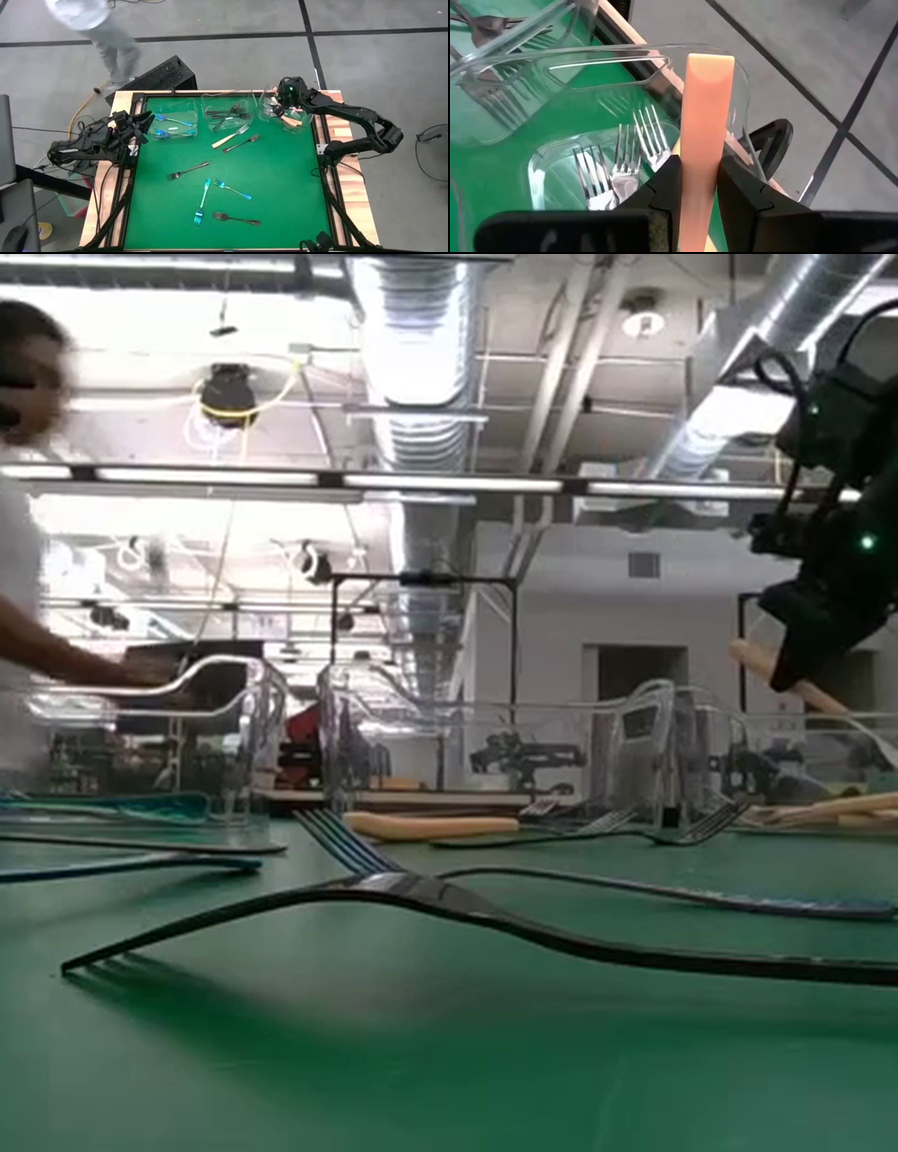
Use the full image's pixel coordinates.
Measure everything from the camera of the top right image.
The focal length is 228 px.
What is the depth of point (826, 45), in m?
1.895
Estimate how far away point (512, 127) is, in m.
0.199
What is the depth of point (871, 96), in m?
1.816
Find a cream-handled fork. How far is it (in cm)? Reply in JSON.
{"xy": [705, 120], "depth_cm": 10.1}
